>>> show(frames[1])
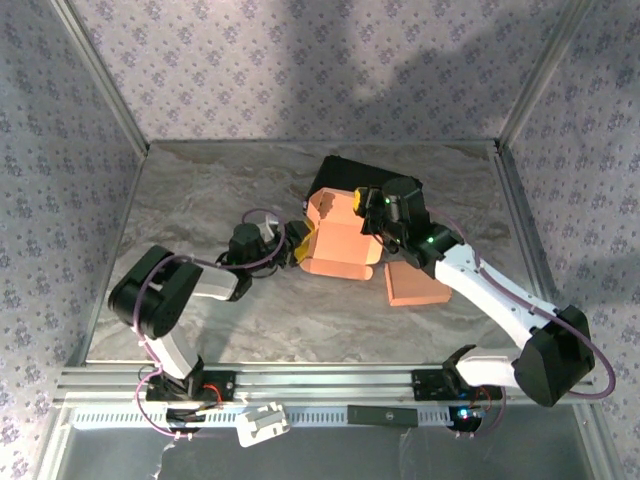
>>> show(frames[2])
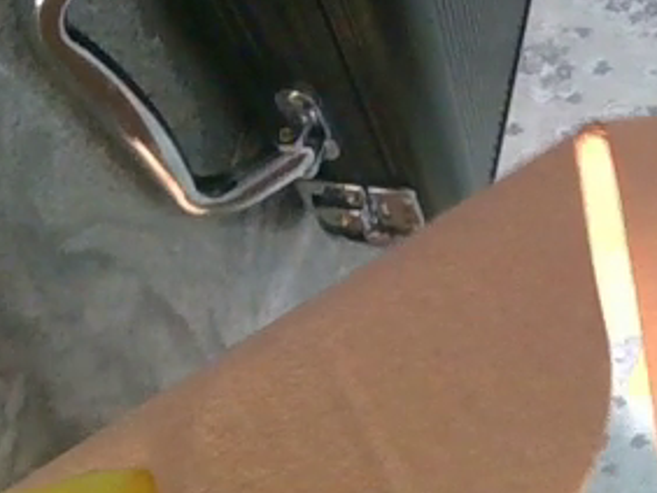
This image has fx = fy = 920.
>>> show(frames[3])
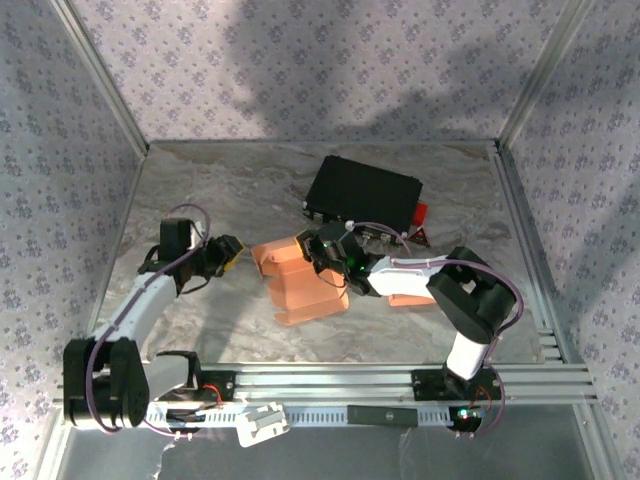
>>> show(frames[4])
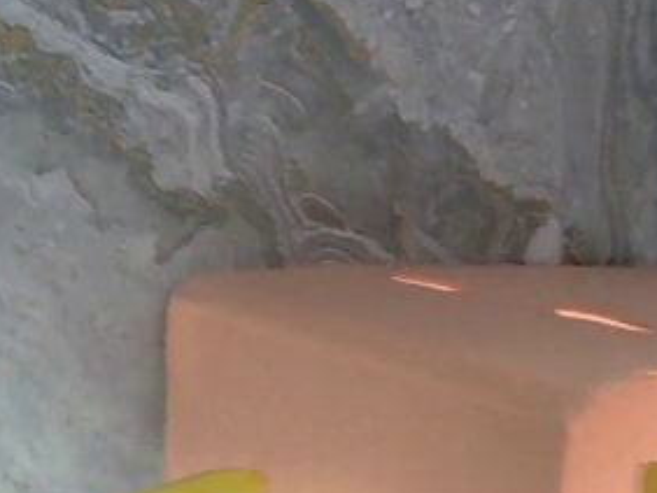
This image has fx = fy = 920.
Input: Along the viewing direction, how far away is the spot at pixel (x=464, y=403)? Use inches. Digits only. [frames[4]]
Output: 5
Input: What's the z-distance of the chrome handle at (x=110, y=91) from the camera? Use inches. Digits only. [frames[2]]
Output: 8
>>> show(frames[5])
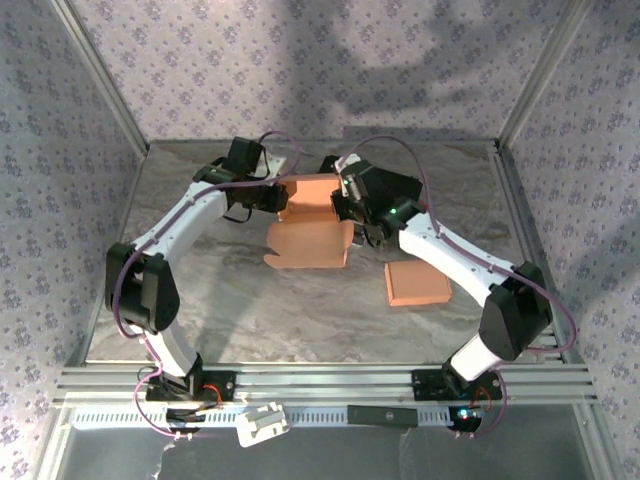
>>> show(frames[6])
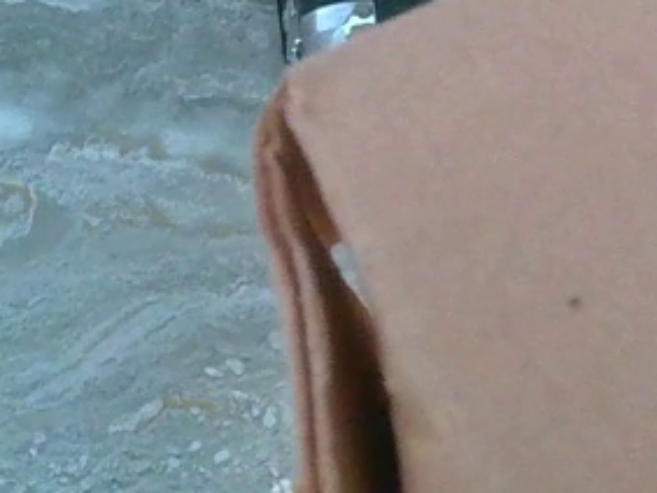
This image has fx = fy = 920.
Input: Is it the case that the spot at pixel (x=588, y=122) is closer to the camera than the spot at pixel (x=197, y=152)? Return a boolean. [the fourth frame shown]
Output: False
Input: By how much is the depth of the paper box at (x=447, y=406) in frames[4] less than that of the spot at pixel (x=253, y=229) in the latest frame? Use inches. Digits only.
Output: 5
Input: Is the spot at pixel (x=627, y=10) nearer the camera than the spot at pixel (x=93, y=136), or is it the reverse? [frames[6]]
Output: spot at pixel (x=627, y=10)
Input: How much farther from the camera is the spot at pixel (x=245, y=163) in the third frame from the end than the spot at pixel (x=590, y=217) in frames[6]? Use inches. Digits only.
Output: 6
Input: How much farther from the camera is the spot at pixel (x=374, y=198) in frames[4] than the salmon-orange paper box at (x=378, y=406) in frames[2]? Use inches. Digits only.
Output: 5
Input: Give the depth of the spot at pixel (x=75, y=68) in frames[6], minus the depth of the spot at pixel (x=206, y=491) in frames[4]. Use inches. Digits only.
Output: 7
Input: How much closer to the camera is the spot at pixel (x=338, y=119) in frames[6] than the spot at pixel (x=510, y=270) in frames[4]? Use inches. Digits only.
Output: 7
